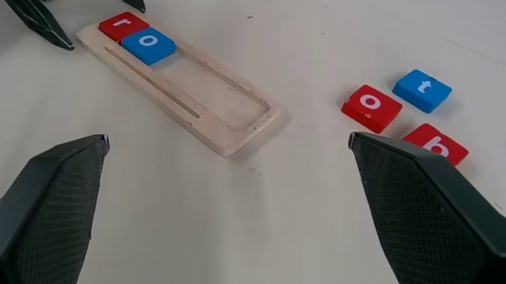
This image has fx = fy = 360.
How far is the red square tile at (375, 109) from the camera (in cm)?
25.5
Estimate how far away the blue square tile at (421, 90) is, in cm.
25.3
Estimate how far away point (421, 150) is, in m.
0.078
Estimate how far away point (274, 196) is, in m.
0.212
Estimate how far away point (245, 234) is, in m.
0.195
